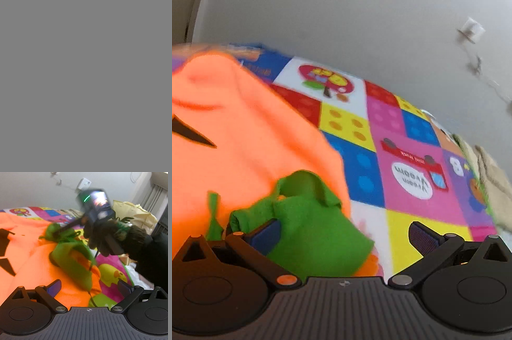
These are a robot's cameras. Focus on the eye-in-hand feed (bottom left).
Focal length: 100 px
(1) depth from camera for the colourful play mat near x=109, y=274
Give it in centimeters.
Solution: The colourful play mat near x=109, y=274 sits 29.2 cm from the camera.
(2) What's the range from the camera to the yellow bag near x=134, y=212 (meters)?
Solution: The distance between the lens and the yellow bag near x=134, y=212 is 0.667 m.
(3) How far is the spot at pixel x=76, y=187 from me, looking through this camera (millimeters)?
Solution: Measured from the camera, the spot at pixel x=76, y=187 is 877 mm away.
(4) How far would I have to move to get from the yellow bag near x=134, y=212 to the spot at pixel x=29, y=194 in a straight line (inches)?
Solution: The segment joining the yellow bag near x=134, y=212 and the spot at pixel x=29, y=194 has a length of 37.1 in.
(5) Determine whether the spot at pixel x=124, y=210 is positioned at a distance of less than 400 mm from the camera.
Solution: nope
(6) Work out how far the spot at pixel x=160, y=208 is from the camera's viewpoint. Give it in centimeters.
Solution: The spot at pixel x=160, y=208 sits 188.8 cm from the camera.
